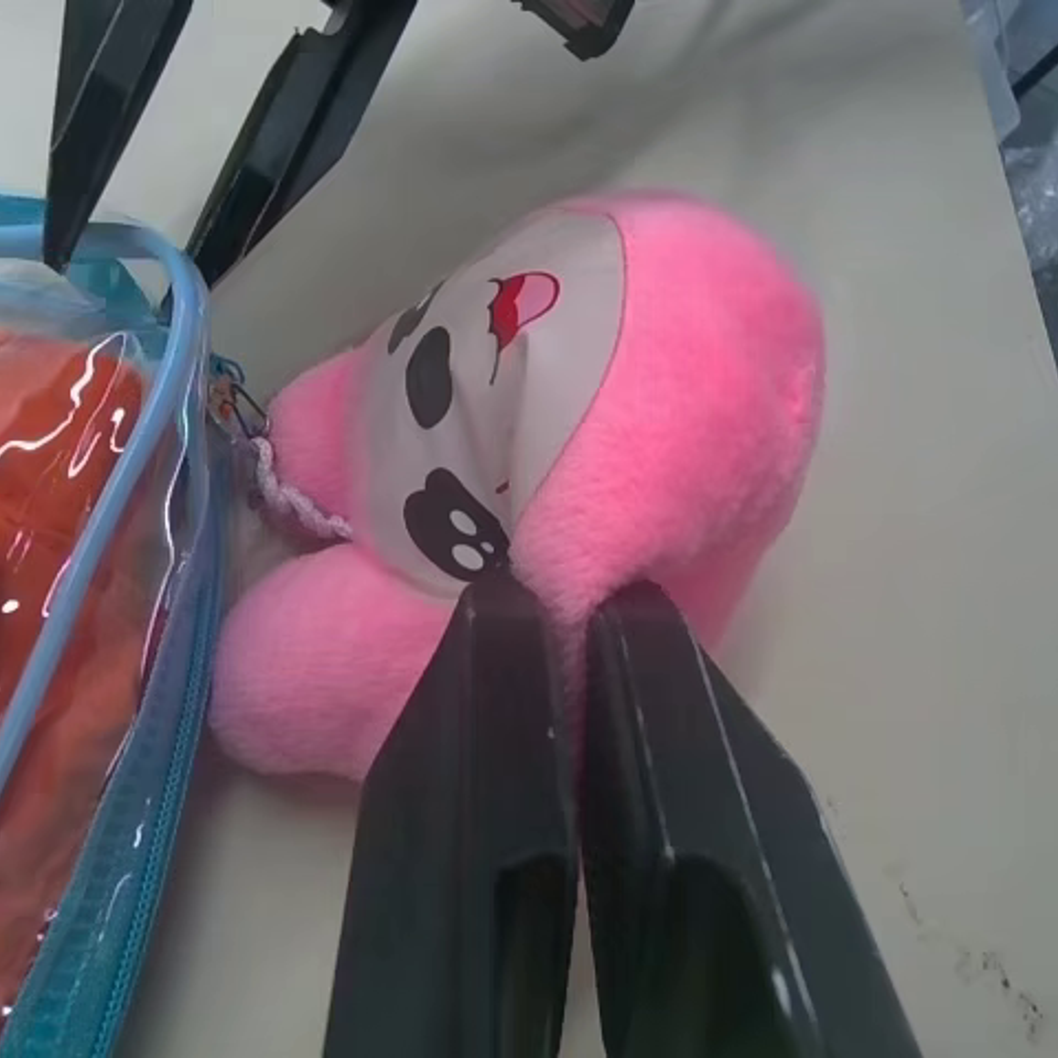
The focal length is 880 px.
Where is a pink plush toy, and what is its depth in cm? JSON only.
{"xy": [589, 413], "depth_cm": 9.0}
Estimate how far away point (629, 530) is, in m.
0.084
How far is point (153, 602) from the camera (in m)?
0.129
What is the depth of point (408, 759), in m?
0.065
